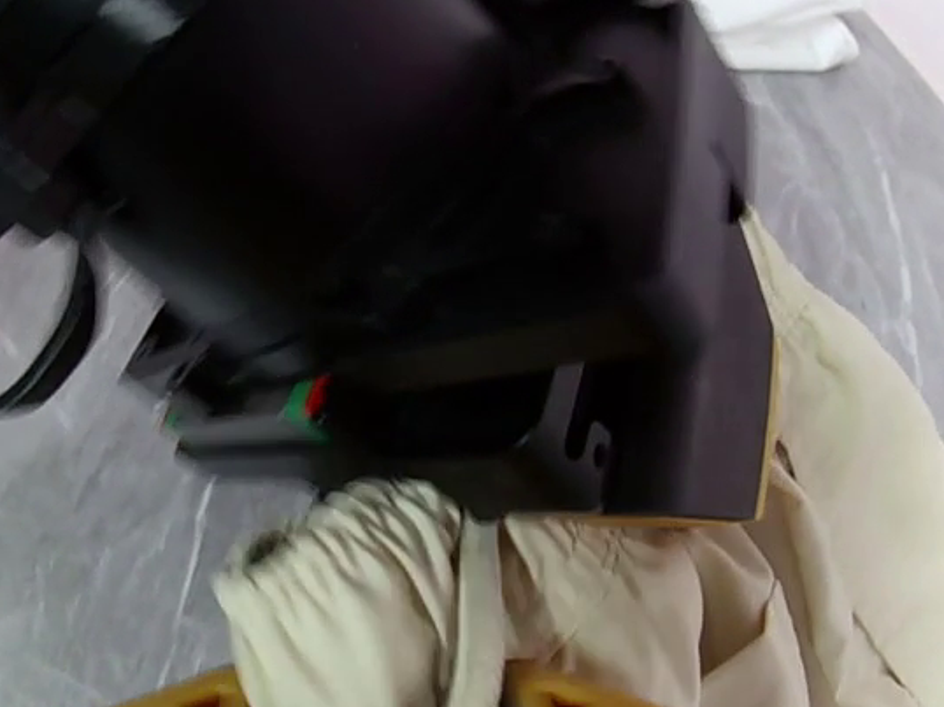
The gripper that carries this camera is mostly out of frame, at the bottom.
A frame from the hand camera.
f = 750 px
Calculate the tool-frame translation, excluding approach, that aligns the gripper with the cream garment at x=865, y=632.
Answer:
134 millimeters to the right and 66 millimeters down
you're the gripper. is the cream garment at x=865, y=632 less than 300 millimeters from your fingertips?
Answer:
yes
